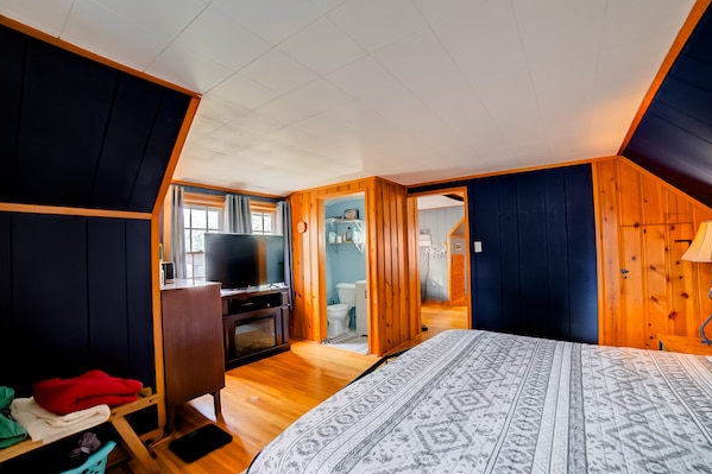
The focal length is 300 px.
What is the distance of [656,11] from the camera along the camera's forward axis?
3.91 ft

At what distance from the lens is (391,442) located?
103 centimetres

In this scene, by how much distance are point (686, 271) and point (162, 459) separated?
4658 mm

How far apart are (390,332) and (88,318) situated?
306 cm

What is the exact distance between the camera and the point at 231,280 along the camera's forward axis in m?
3.80

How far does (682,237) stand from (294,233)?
4.55 meters

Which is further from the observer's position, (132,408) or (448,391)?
(132,408)

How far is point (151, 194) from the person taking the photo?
2149 millimetres

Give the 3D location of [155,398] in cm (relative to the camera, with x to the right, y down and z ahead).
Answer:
(-122, 99, 186)

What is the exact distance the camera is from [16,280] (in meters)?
1.72

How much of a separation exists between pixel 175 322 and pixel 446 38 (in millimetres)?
2609

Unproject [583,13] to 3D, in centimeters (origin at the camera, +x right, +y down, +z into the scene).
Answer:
(94, -92, 122)

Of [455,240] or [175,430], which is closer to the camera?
[175,430]

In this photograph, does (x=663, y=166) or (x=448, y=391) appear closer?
(x=448, y=391)

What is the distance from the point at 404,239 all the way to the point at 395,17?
11.1ft

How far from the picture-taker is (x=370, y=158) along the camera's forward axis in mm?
3073

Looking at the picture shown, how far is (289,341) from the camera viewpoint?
14.1ft

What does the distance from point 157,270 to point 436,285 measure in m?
6.03

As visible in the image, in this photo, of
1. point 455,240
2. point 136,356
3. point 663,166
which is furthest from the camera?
point 455,240

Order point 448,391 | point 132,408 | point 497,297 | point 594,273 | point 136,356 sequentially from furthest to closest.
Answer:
point 497,297 → point 594,273 → point 136,356 → point 132,408 → point 448,391

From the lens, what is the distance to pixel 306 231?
4.59m

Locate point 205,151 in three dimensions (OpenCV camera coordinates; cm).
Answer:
(-137, -78, 279)

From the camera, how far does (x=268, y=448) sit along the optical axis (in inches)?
43.3
